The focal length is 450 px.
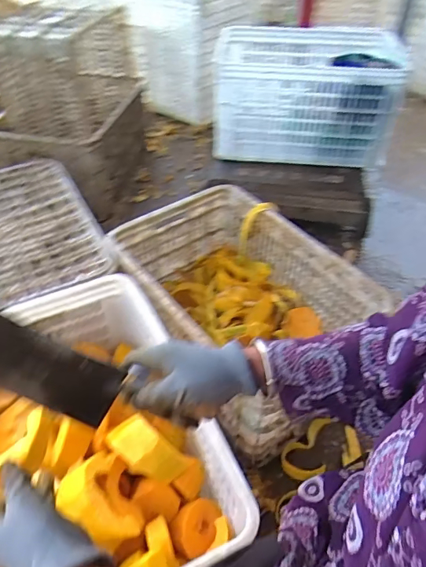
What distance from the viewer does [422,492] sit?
25.5 cm

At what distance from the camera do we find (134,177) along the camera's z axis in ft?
5.187

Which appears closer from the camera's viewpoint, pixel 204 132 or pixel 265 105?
pixel 265 105

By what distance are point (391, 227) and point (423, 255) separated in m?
0.151

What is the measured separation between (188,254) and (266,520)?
637 millimetres

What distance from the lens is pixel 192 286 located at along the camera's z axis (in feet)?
3.662

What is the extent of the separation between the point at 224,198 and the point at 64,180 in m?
0.398

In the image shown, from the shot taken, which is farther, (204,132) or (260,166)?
(204,132)

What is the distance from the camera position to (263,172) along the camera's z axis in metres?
1.364

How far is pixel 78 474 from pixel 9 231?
586 millimetres

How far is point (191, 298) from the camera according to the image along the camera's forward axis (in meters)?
1.084

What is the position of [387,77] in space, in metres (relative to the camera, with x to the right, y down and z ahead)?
(0.485, -0.575, 1.257)

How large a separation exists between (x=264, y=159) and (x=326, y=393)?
3.459 ft

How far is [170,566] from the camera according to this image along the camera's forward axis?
60.1 cm

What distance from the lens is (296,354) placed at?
1.480ft

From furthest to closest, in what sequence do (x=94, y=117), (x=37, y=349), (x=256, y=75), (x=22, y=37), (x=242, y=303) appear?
(x=94, y=117)
(x=256, y=75)
(x=22, y=37)
(x=242, y=303)
(x=37, y=349)

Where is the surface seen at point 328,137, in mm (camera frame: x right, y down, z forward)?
(344, -436, 1348)

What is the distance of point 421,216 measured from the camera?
1510 mm

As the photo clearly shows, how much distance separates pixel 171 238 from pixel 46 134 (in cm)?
50.6

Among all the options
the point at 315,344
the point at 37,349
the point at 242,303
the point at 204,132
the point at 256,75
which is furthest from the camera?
the point at 204,132

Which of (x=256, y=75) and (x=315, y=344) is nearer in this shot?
(x=315, y=344)

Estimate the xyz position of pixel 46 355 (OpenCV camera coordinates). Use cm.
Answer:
(-15.1, 6.5, 40.9)

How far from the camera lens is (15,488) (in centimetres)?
38.8
